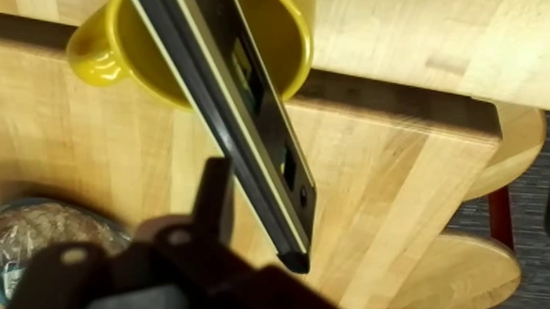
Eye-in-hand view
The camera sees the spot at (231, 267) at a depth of 10 cm.
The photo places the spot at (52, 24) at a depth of 41 cm.
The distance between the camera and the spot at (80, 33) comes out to 29 cm.
